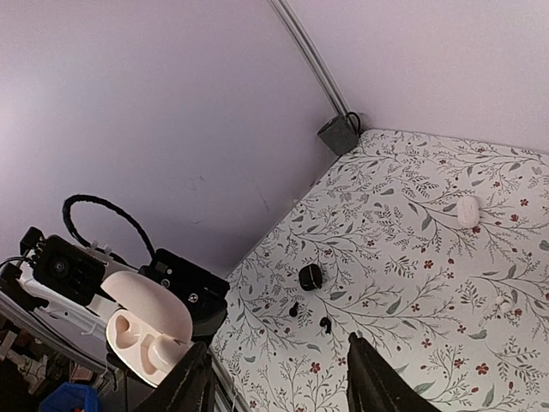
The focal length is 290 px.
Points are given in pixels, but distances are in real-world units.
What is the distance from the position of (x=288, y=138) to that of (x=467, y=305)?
59.8cm

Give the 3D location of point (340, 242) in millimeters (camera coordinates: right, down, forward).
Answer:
(132, 77, 580)

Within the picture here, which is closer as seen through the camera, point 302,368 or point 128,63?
point 302,368

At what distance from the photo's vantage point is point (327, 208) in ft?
2.224

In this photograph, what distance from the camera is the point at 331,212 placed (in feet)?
2.164

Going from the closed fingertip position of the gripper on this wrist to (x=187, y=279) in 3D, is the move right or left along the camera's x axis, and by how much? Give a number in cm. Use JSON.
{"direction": "left", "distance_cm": 6.8}

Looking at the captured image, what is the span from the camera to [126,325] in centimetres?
11.8

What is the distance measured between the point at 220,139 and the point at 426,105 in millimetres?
495

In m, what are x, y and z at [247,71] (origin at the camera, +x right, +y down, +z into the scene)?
(-0.070, -0.328, 0.674)

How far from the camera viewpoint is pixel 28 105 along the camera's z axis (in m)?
0.435

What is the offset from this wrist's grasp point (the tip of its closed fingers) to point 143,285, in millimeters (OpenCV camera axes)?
(-54, -20, 12)

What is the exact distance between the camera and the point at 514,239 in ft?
1.171

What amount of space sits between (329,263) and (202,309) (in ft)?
1.347

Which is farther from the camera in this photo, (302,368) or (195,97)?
(195,97)

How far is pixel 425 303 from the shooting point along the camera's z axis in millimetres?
390

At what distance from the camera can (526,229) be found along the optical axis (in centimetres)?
35.1

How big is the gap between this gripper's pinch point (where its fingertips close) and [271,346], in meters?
0.448

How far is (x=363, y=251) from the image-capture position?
0.533 m

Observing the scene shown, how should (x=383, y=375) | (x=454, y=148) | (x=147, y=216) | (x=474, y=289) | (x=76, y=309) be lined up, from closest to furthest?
1. (x=383, y=375)
2. (x=76, y=309)
3. (x=474, y=289)
4. (x=454, y=148)
5. (x=147, y=216)

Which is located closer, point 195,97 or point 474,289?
point 474,289

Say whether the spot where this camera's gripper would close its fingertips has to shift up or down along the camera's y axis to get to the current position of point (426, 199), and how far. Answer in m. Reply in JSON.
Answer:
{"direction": "up", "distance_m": 0.062}

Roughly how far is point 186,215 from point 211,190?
85 mm

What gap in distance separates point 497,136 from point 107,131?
831mm

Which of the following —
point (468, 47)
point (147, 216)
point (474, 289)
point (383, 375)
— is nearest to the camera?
point (383, 375)

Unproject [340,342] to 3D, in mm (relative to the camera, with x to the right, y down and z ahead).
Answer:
(103, 222, 426)

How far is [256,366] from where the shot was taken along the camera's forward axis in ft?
1.556

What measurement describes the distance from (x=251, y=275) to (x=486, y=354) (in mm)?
507
